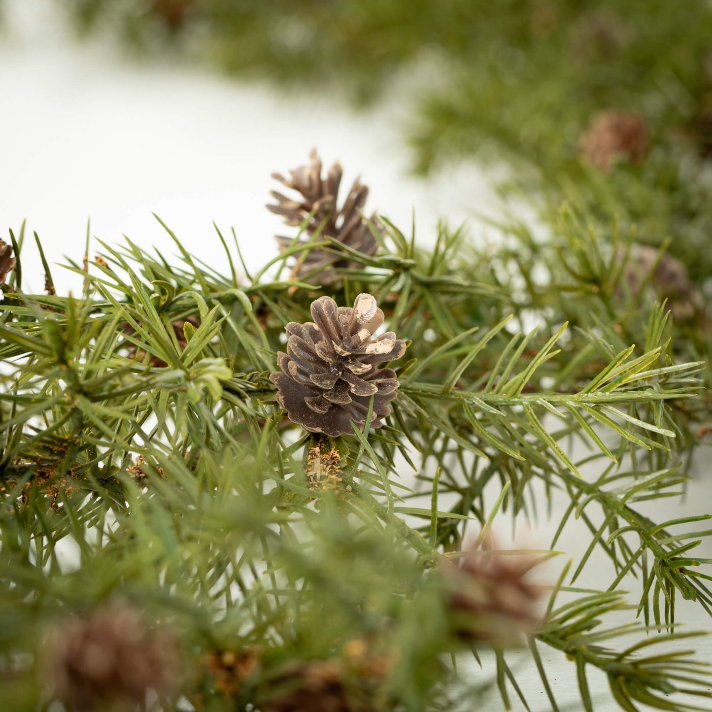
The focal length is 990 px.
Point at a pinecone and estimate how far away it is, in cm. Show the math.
Position in the image: (337, 366)
Opposite edges: (311, 430), (368, 294)
Span in pixels = sqrt((368 - 311)^2 + (430 - 294)^2) = 147 px
True span ≈ 3.7 cm
Depth = focal length * true span / span in pixels = 990 * 3.7 / 147 = 24.9 cm
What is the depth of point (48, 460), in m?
0.243
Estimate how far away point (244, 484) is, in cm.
21.2
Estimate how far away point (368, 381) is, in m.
0.250
